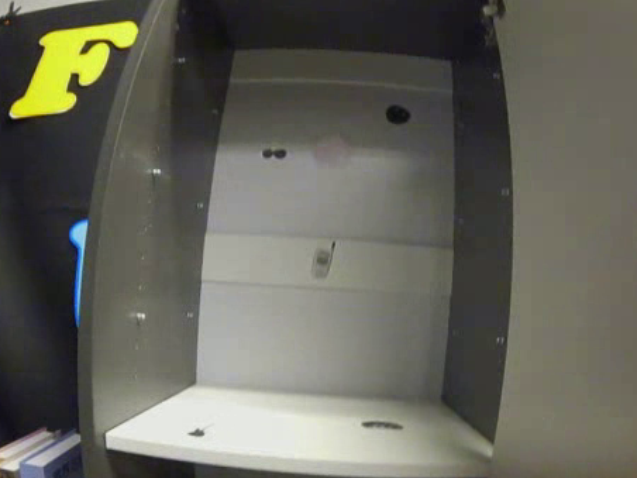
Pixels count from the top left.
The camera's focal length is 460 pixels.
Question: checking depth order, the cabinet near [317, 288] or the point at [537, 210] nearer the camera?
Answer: point at [537, 210]

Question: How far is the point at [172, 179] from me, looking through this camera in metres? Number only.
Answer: 0.522

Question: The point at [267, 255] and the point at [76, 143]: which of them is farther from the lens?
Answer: point at [76, 143]

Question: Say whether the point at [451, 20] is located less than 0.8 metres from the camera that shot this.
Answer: yep

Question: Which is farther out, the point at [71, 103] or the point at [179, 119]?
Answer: point at [71, 103]

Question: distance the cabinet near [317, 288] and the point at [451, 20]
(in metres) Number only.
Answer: 0.491

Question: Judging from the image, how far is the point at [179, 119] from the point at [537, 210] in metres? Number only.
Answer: 0.415

